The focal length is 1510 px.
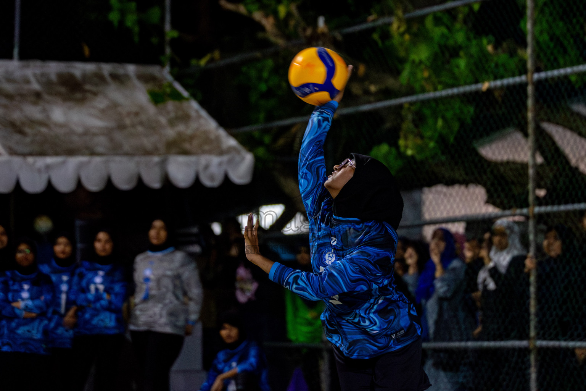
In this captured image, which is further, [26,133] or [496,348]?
[26,133]

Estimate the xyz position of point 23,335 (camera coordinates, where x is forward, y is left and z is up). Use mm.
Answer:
(12477, 2225, -1159)

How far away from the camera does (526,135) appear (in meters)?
12.6

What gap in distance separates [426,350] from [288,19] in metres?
4.41

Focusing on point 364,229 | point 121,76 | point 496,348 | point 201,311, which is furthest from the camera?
point 121,76

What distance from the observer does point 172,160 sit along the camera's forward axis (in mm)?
14797

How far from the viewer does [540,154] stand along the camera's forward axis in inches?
490

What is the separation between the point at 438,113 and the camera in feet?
42.4

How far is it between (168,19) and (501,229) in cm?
661

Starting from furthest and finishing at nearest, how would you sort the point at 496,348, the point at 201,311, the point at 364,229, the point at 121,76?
the point at 121,76
the point at 201,311
the point at 496,348
the point at 364,229

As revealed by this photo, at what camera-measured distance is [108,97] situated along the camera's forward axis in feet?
54.0

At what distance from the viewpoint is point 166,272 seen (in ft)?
43.8

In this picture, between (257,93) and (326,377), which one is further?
(257,93)

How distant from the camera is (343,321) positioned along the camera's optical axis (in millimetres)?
6348

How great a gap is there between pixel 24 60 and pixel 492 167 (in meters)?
6.28

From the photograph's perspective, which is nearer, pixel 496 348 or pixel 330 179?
pixel 330 179

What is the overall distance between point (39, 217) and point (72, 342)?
277 cm

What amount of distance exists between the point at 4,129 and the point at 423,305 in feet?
15.5

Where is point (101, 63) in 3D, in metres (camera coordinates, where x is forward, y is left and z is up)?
(17.34, 2.20, 1.52)

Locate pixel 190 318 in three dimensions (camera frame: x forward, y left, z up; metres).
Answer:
(13.36, 0.91, -1.09)

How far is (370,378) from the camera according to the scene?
632cm

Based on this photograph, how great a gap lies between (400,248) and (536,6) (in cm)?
232

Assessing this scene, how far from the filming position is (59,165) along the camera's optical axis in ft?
46.4
